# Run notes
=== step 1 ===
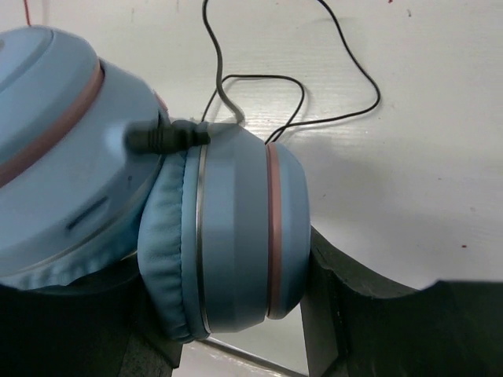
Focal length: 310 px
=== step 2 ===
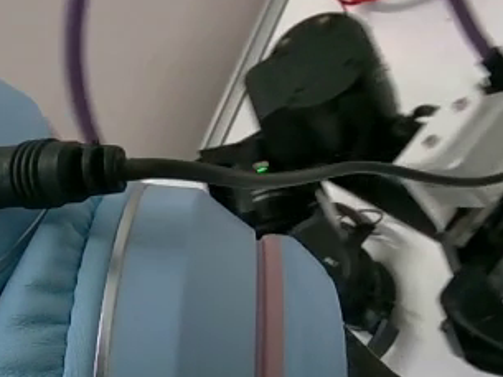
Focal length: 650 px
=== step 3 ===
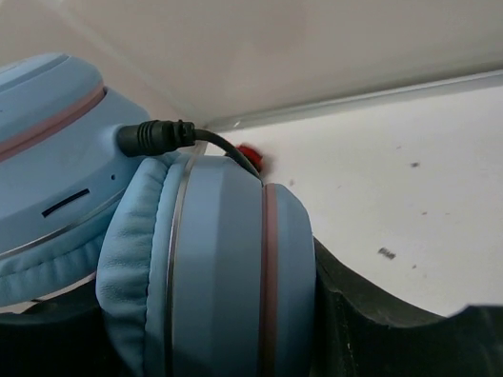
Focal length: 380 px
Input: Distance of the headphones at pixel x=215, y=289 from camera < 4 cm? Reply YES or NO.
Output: NO
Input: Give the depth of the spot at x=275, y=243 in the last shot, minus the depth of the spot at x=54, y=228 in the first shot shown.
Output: 2.2 cm
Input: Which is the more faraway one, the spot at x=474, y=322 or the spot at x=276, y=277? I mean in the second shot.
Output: the spot at x=474, y=322
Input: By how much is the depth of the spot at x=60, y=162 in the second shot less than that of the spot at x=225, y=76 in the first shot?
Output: 23.5 cm
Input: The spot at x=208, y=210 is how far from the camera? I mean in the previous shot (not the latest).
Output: 10.7 cm
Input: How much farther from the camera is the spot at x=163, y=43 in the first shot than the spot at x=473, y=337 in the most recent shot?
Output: 31.3 cm
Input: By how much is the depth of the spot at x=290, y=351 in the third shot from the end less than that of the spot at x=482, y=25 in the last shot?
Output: 25.5 cm
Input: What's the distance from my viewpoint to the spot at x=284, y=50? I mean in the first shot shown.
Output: 30.0 cm
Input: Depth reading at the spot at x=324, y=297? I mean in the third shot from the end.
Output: 7.5 cm
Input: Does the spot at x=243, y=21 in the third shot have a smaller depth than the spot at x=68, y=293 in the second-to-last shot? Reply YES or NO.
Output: NO
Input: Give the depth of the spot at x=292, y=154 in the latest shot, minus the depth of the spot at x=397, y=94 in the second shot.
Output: 18.2 cm
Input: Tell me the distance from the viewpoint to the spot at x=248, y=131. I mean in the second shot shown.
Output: 84.5 cm
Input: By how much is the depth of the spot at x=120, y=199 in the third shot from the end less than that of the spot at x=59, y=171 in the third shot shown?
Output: 2.2 cm
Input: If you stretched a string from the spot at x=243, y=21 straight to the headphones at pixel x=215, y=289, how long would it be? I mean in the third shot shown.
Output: 72.0 cm
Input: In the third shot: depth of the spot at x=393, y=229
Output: 62.8 cm
